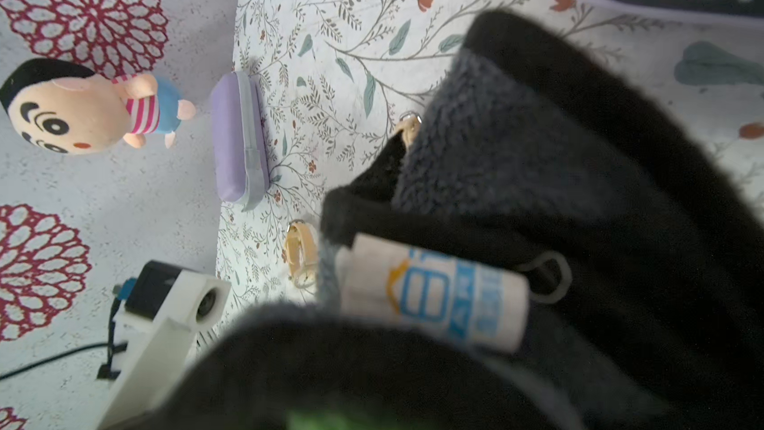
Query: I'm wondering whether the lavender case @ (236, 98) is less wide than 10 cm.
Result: yes
